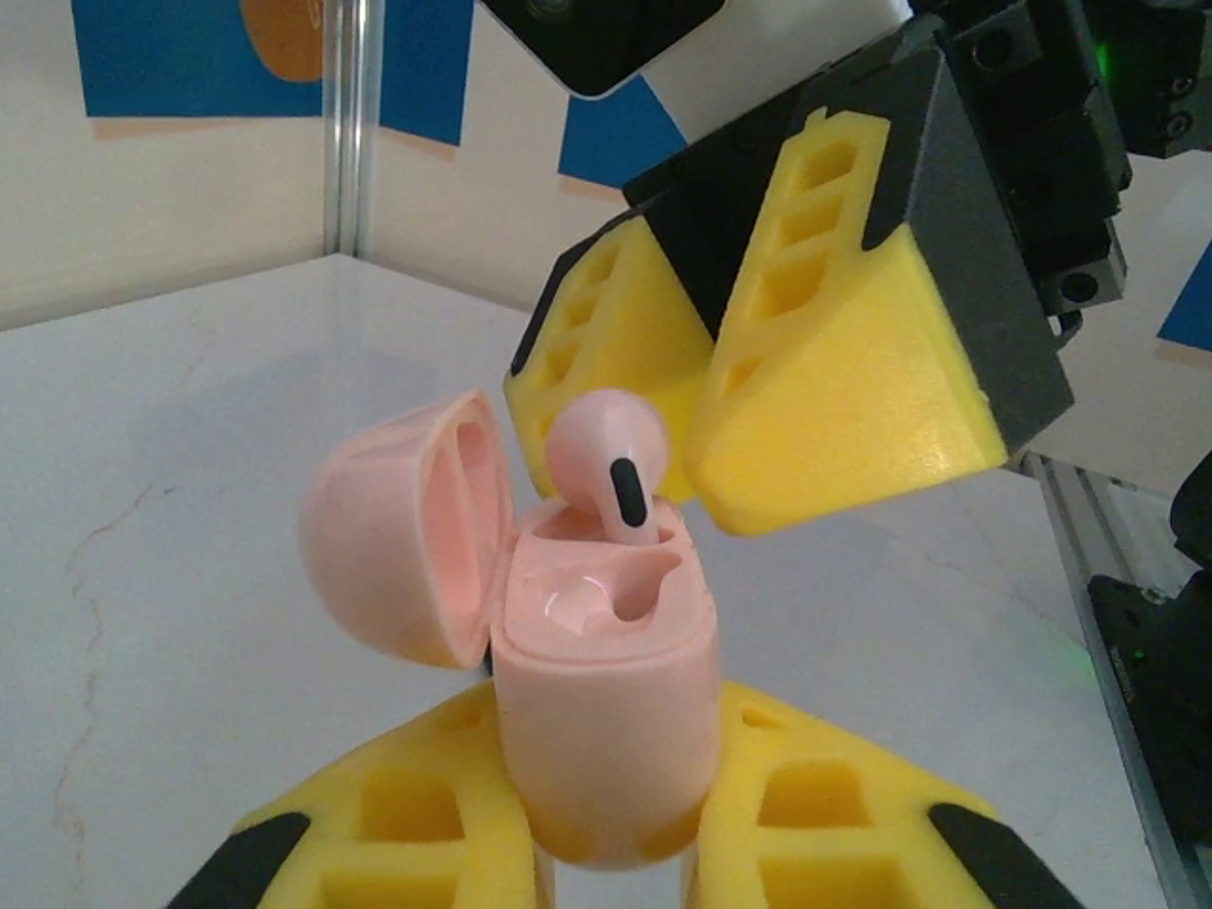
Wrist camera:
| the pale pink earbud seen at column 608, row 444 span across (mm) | 14 |
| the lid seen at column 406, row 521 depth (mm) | 62 |
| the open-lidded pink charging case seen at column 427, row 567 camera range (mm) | 63 |
